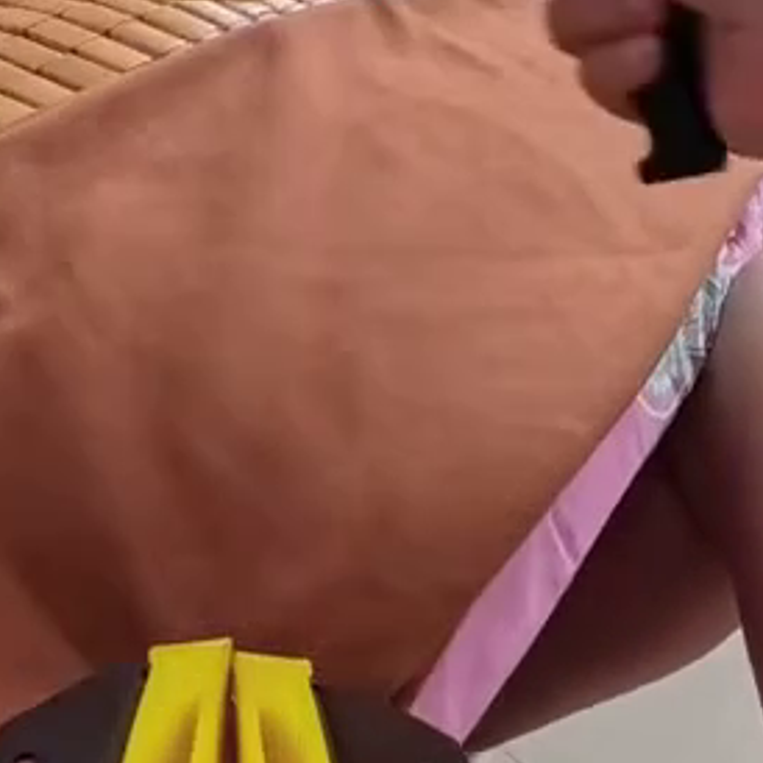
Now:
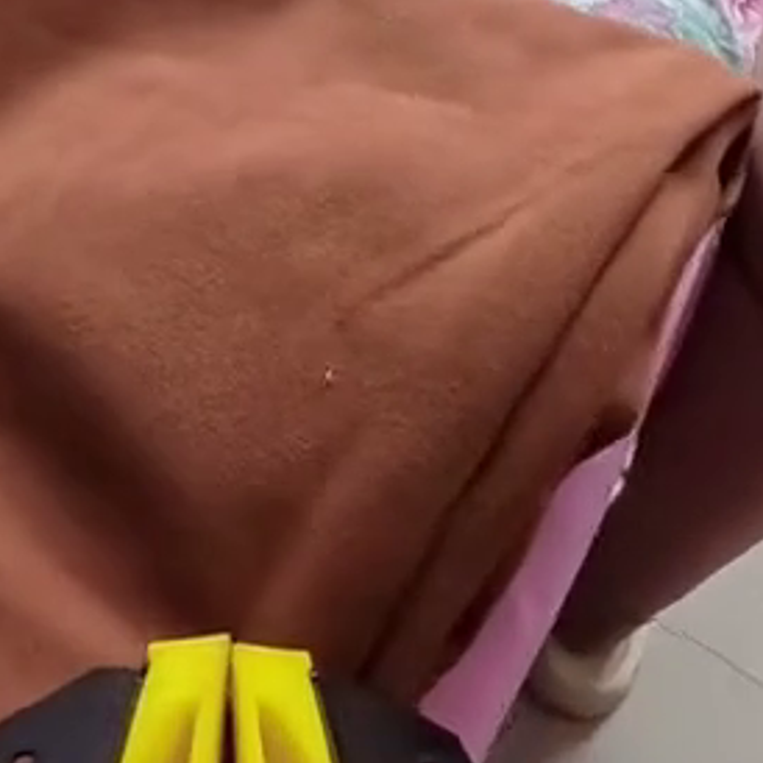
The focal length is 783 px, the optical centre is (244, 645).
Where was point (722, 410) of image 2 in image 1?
[616, 580]
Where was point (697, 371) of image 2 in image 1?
[603, 543]
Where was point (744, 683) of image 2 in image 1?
out of view
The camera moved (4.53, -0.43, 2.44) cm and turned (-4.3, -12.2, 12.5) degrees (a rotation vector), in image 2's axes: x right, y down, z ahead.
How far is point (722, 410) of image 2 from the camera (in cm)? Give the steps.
In image 1: (616, 580)
Lens distortion: too large to triangulate
Depth ≈ 37.5 cm
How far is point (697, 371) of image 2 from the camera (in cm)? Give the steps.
In image 1: (603, 543)
Lens distortion: too large to triangulate
Depth ≈ 36.7 cm
